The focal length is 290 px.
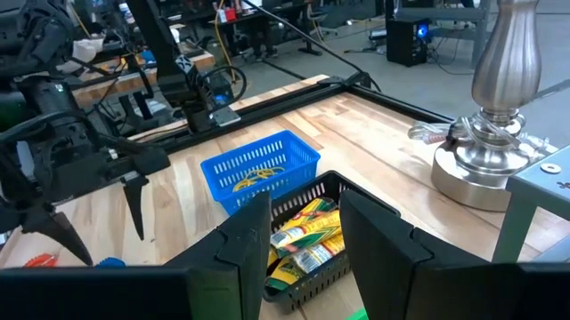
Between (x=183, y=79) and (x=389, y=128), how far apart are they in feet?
1.318

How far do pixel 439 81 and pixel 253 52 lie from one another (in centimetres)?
235.7

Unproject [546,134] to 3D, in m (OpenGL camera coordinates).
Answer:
(1.644, 0.149, -1.796)

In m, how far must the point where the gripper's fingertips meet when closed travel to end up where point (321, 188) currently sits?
0.259

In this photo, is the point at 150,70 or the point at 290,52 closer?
the point at 150,70

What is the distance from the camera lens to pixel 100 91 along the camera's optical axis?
1405mm

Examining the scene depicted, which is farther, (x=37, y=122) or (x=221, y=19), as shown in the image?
(x=221, y=19)

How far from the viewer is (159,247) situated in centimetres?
38.8

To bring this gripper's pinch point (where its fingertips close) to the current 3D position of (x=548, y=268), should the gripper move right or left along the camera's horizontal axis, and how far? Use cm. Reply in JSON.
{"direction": "right", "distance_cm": 2.2}

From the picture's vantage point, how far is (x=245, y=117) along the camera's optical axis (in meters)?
0.673

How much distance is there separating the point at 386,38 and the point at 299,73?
1.086 metres

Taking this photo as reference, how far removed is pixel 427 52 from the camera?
319.0 centimetres

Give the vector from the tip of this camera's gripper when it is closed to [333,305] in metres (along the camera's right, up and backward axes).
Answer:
(0.038, -0.121, -0.167)

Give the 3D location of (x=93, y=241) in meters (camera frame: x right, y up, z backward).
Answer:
(-0.279, -0.122, -0.425)

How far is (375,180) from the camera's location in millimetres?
423

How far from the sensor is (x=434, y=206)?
14.10 inches

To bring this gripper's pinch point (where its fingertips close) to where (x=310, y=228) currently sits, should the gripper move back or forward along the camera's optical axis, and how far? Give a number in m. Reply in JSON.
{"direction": "forward", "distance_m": 0.192}

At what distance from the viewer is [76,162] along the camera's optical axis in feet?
0.884

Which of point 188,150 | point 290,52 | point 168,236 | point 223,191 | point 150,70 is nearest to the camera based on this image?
point 168,236

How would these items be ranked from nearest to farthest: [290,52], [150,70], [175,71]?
[175,71]
[150,70]
[290,52]

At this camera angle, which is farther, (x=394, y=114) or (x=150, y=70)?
(x=150, y=70)

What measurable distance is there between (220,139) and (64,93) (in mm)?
350

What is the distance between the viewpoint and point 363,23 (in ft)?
16.674

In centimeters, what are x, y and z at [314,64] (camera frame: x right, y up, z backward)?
(40.2, 119.0, -367.0)

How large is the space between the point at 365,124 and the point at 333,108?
0.117m

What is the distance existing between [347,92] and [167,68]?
42.3cm

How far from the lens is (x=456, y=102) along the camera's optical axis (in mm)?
2289
